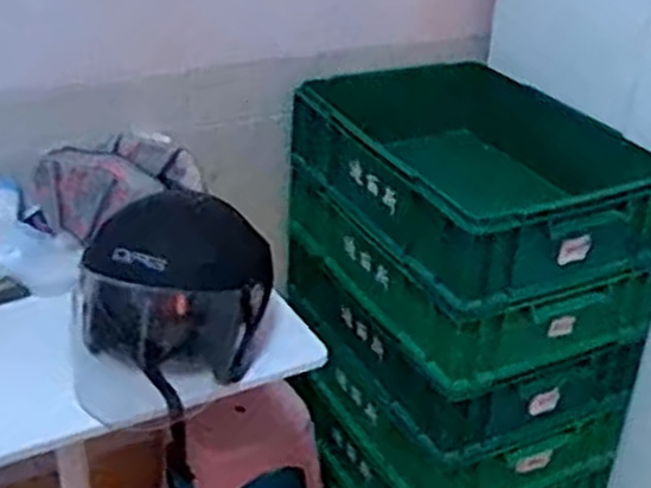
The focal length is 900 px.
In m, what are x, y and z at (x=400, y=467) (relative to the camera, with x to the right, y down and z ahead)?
(0.132, 0.395, 1.587)

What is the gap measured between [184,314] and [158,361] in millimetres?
82

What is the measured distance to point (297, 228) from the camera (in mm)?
1717

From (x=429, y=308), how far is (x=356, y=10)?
2.050ft

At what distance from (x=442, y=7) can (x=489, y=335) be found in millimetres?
700

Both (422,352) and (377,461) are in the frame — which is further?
(377,461)

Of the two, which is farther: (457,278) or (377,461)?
(377,461)

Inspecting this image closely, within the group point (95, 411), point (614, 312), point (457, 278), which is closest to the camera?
point (95, 411)

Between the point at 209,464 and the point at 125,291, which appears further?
the point at 209,464

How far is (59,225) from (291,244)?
21.57 inches

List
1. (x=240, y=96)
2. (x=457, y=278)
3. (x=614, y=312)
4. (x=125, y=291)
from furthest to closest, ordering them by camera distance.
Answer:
(x=240, y=96) → (x=614, y=312) → (x=457, y=278) → (x=125, y=291)

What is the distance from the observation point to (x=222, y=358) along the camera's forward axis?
1.12 meters

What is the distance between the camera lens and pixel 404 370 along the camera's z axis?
59.02 inches

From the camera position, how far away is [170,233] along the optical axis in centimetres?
106.4

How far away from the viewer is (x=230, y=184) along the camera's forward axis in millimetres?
1608

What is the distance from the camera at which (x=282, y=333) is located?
116.4 centimetres

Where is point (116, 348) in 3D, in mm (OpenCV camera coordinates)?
(-262, 132, 1144)

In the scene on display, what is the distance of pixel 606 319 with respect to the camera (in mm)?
1451

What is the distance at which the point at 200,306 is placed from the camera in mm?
1085

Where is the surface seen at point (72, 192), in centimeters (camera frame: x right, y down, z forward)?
(-36.2, -7.4, 130.8)

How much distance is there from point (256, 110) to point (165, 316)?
680 mm

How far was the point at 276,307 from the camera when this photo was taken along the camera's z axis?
3.852 feet

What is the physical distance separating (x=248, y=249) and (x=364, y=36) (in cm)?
75.1
